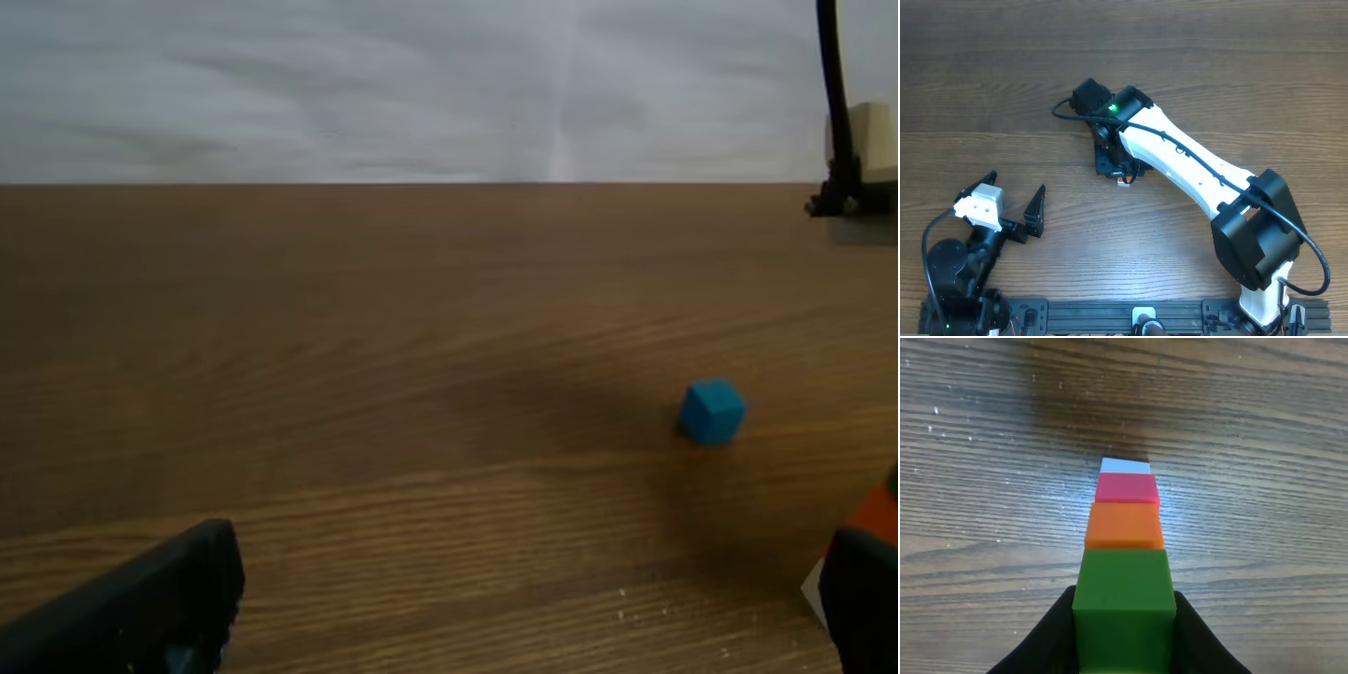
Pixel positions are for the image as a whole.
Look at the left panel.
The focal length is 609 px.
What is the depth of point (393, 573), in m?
0.27
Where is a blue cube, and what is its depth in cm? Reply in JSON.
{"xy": [710, 410], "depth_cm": 35.4}
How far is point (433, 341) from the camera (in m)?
0.41
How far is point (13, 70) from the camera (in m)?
0.48
